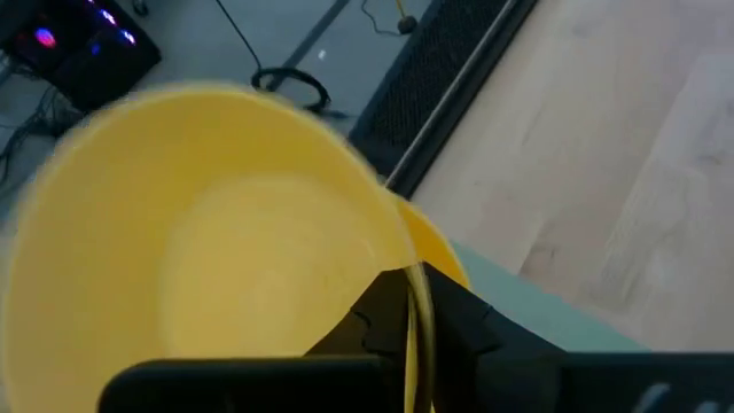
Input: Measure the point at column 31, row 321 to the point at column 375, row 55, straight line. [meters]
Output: 1.665 meters
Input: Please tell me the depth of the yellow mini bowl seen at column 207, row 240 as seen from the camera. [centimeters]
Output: 13.5 centimeters
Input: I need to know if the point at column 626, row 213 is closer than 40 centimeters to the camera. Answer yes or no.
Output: yes
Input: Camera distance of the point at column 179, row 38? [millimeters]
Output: 2009 millimeters
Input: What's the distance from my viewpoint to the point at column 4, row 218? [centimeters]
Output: 178.6 centimeters
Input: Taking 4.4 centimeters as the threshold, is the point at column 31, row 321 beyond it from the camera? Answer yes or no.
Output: yes
